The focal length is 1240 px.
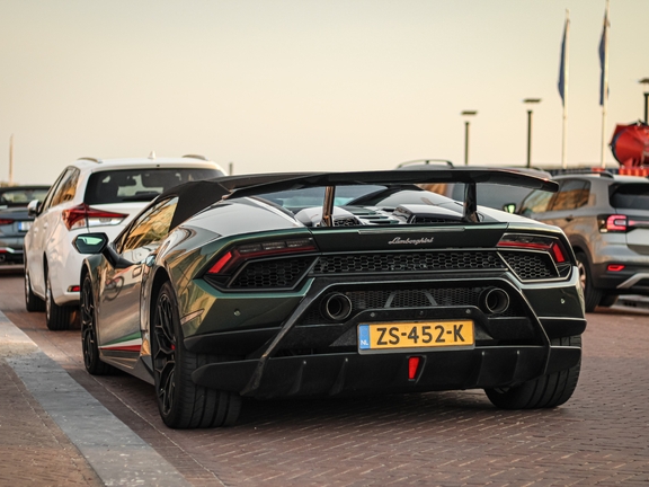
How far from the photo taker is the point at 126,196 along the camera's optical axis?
39.9ft

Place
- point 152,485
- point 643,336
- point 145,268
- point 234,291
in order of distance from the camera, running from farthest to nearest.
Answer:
point 643,336 > point 145,268 > point 234,291 > point 152,485

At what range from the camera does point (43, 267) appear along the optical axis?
1300cm

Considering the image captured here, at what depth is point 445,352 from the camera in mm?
6103

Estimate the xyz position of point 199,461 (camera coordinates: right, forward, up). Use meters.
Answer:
(-0.56, 5.55, -0.98)

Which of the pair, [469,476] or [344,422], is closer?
[469,476]

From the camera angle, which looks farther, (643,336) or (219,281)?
(643,336)

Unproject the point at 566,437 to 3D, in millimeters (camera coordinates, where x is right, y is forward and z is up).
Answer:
(1199, 6151, -964)

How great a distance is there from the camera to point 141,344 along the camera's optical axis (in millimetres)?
7175

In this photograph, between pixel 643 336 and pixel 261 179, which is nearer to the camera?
pixel 261 179

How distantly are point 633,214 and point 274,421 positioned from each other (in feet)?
30.0

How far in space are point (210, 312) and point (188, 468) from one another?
0.83 metres

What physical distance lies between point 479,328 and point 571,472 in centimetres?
109

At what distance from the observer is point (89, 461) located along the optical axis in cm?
549

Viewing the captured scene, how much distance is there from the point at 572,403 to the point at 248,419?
199 cm

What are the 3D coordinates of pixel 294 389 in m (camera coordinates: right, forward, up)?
(-0.14, 5.98, -0.71)

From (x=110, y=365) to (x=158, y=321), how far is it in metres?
2.06

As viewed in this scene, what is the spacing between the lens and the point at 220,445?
5957 mm

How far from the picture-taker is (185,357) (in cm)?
605

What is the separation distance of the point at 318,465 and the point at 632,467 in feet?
4.52

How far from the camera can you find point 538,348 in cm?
629

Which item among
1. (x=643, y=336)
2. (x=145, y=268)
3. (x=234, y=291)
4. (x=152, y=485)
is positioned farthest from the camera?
(x=643, y=336)

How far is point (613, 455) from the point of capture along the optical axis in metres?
5.69
